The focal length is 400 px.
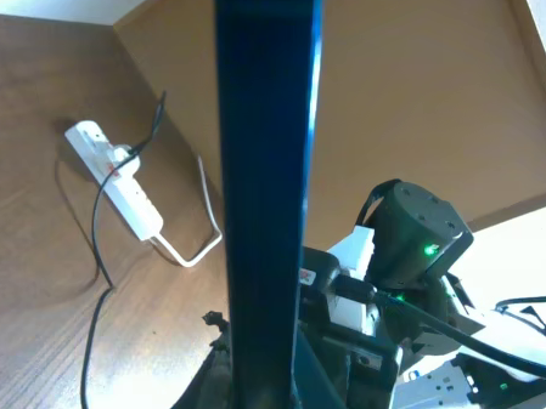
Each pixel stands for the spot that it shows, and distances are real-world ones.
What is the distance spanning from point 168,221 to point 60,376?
37.4cm

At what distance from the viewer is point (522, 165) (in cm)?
93.3

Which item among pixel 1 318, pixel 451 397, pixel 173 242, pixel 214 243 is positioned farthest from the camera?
pixel 214 243

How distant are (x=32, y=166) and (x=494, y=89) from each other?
92.0 centimetres

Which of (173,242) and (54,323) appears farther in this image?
(173,242)

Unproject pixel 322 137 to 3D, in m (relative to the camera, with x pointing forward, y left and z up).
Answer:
(0.963, -0.121, 0.162)

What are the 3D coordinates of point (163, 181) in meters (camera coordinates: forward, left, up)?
(0.802, 0.223, 0.047)

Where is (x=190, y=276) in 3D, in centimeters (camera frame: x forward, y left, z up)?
(72.8, 15.3, -13.3)

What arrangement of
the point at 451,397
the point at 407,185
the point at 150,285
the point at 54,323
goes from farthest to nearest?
the point at 150,285, the point at 451,397, the point at 54,323, the point at 407,185

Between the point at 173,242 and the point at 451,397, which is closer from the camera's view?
the point at 451,397

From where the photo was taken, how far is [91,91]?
0.716 meters

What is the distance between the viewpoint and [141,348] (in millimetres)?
529

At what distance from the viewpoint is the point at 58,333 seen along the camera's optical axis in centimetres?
42.7

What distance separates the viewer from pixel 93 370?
44.4cm

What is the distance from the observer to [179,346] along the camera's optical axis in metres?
0.603

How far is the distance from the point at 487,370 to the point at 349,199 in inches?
22.20

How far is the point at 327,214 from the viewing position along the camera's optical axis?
1.022 metres

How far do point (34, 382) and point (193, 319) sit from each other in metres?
0.312

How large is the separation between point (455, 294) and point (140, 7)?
0.919 meters

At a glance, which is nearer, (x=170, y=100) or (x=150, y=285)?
(x=150, y=285)

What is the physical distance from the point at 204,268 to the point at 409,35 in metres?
0.672

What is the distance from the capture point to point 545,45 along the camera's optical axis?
0.839 m

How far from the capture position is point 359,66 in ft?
2.960
